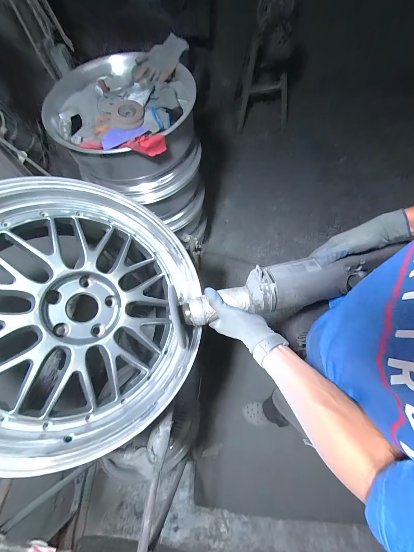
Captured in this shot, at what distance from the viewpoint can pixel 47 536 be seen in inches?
34.04

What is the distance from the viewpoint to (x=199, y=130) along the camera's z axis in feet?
5.347

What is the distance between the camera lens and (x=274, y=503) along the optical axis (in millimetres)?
979

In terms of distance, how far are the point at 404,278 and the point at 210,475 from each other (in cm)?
120.2

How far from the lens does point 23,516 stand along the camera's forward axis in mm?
871

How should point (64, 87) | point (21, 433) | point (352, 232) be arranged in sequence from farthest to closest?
point (64, 87), point (352, 232), point (21, 433)

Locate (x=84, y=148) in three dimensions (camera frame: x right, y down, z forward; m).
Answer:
(-0.356, -0.370, 0.658)

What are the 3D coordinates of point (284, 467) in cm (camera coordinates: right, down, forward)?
(36.3, 89.4, 105.6)

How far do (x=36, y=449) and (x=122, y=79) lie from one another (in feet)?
3.608

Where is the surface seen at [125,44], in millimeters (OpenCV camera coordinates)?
(-480, -1370, 1337)

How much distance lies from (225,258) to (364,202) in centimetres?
100.9

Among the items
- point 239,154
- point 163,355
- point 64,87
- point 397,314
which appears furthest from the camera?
point 239,154

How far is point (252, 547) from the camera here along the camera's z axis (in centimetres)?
92.9

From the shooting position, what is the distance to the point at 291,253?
4.435 ft

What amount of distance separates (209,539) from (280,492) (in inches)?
13.93

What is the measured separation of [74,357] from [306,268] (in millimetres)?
495

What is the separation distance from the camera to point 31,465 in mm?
335

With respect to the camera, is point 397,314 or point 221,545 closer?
point 397,314

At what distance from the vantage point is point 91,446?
38.5cm

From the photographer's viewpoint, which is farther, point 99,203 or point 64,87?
point 64,87

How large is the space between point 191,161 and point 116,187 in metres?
0.292

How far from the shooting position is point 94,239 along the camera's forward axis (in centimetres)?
67.7

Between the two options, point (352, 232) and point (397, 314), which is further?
point (352, 232)
